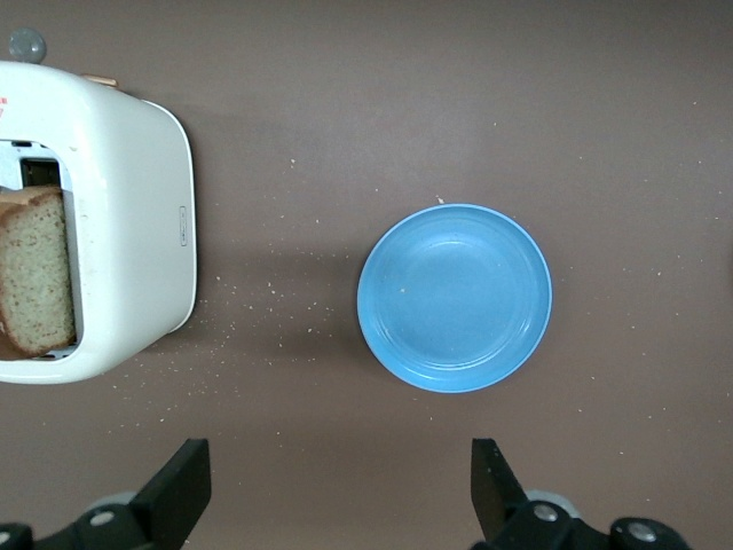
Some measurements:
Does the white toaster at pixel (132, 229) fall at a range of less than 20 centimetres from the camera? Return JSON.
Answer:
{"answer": false}
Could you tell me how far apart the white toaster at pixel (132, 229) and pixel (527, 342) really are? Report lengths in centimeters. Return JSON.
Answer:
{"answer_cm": 38.4}
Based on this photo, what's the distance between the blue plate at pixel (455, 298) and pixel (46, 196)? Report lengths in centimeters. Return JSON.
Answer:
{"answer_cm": 35.9}
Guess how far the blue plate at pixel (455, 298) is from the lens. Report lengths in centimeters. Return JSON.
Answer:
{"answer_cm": 47.0}
